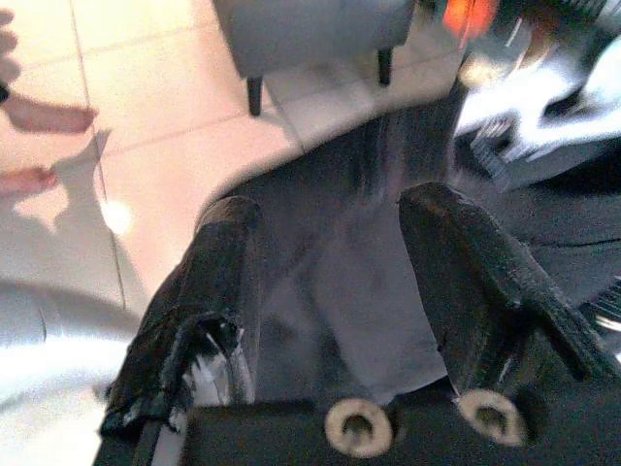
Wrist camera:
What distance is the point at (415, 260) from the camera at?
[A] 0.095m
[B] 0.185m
[A] 0.095m
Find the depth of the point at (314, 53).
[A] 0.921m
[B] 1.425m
[A] 0.921m
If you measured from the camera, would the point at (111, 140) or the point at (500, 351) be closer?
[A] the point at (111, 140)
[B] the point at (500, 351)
[B] the point at (500, 351)
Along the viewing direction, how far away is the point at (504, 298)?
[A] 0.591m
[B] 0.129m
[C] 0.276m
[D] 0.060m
[D] 0.060m
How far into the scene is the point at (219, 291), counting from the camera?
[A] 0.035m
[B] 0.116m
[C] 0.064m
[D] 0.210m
[C] 0.064m
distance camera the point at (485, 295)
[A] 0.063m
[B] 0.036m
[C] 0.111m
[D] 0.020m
[A] 0.063m
